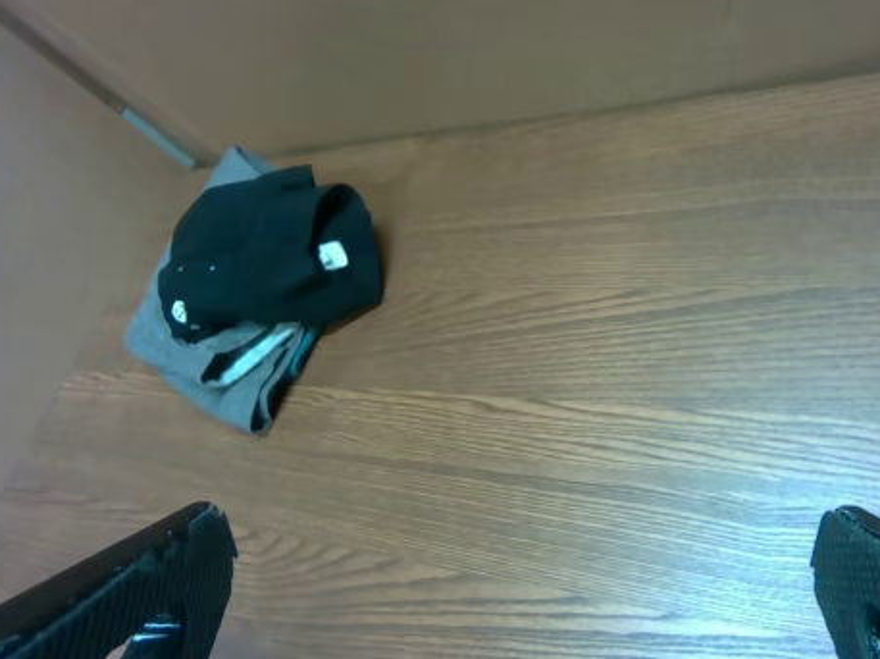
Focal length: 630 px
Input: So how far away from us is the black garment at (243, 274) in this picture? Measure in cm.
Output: 69.7 cm
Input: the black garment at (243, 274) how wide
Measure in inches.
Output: 9.3 in
